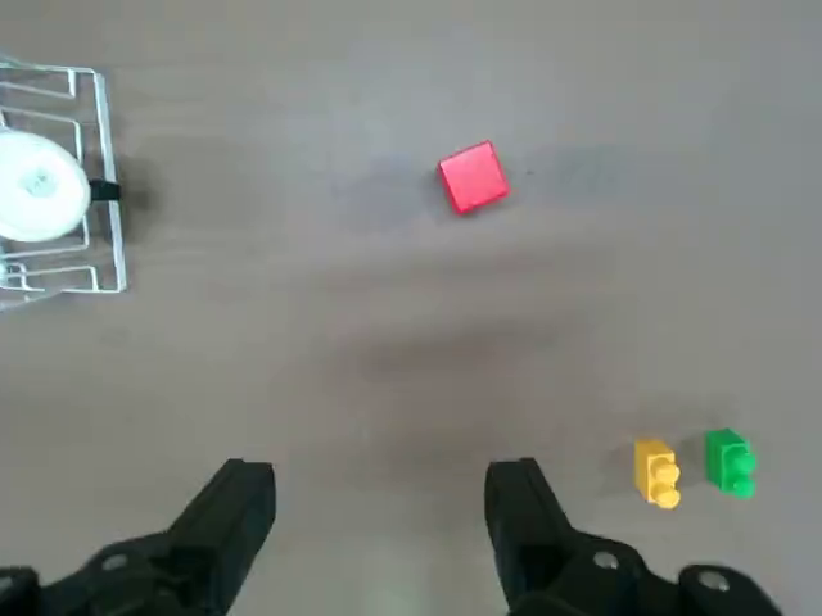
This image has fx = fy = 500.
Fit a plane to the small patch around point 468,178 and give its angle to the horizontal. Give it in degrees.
1°
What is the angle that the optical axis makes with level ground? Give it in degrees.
77°
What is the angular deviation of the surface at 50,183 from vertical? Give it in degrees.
47°
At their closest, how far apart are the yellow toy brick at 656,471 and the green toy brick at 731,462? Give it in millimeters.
52 millimetres
